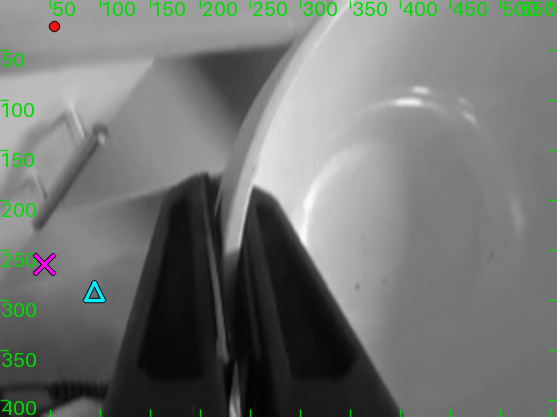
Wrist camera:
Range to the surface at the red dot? 8.8 inches.
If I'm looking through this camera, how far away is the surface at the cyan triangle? 39.4 inches.
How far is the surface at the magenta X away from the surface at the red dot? 26.0 inches.
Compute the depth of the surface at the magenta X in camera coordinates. 32.1 inches.
